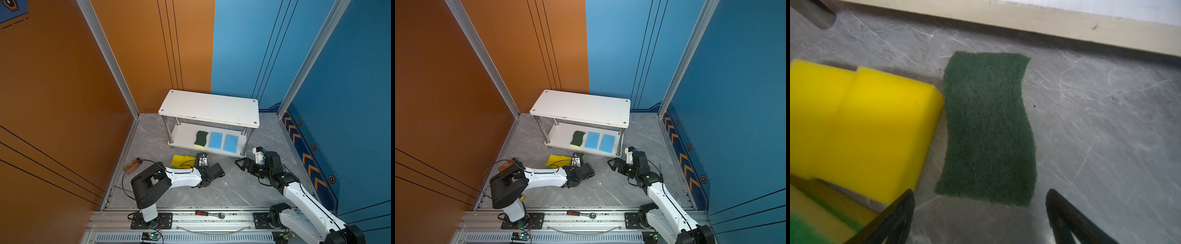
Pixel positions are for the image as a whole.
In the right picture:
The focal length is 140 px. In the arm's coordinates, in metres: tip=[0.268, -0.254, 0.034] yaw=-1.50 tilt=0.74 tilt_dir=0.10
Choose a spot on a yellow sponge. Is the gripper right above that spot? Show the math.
Yellow sponge: pixel (864, 126)
Spot straight below the gripper: (979, 198)
Error right in the picture ≈ -0.088 m
Error up in the picture ≈ 0.047 m
Picture right, in the arm's axes = (cos(yaw), sin(yaw)) = (cos(-1.50), sin(-1.50)) = (0.071, -0.997)
Picture up, in the arm's axes = (-sin(yaw), cos(yaw)) = (0.997, 0.071)
Move = error right * picture right + error up * picture up = -0.088 * (0.071, -0.997) + 0.047 * (0.997, 0.071) = (0.041, 0.091) m
New position = tip + move = (0.268, -0.254) + (0.041, 0.091) = (0.309, -0.163) m
Length of the move = sqrt(0.041^2 + 0.091^2) = 0.100 m
Lined up (within 0.02 m)? 0.100 >= 0.02, so no
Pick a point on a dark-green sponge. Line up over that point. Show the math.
Dark-green sponge: pixel (987, 126)
Spot straight below the gripper: (979, 198)
Error right in the picture ≈ 0.005 m
Error up in the picture ≈ 0.048 m
Picture right, in the arm's axes = (cos(yaw), sin(yaw)) = (cos(-1.50), sin(-1.50)) = (0.071, -0.997)
Picture up, in the arm's axes = (-sin(yaw), cos(yaw)) = (0.997, 0.071)
Move = error right * picture right + error up * picture up = 0.005 * (0.071, -0.997) + 0.048 * (0.997, 0.071) = (0.048, -0.002) m
New position = tip + move = (0.268, -0.254) + (0.048, -0.002) = (0.316, -0.256) m
Length of the move = sqrt(0.048^2 + (-0.002)^2) = 0.048 m
Lined up to begin with (within 0.02 m)? 0.048 >= 0.02, so no
